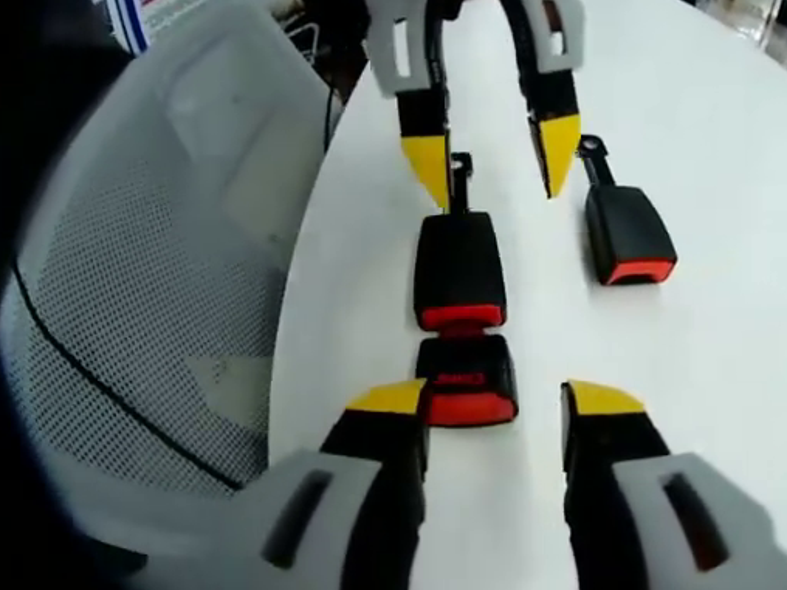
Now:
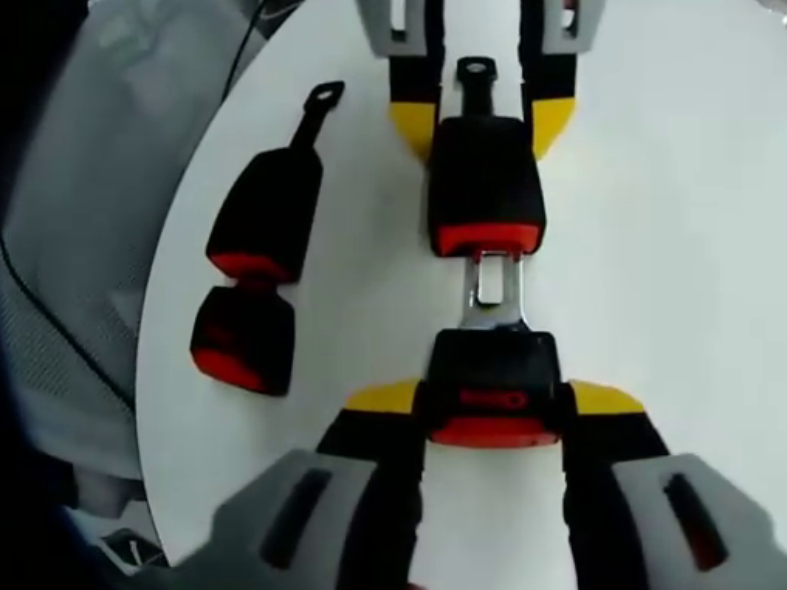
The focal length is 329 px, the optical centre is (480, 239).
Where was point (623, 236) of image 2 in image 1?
[706, 263]
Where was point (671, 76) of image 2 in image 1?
[702, 135]
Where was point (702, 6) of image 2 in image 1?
[702, 57]
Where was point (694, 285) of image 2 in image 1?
[752, 289]
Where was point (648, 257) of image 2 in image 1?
[722, 275]
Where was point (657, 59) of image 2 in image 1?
[689, 121]
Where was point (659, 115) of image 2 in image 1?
[704, 170]
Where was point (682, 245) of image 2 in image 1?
[739, 263]
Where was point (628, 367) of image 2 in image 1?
[728, 347]
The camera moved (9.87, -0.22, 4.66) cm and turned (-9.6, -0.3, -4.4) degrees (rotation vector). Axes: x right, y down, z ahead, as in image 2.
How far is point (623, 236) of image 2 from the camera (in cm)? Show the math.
Same point in image 1: (706, 263)
Lens distortion: too large to triangulate
Depth: about 16.5 cm
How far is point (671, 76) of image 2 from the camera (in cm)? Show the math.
Same point in image 1: (702, 135)
Lens distortion: too large to triangulate
Depth: about 23.8 cm
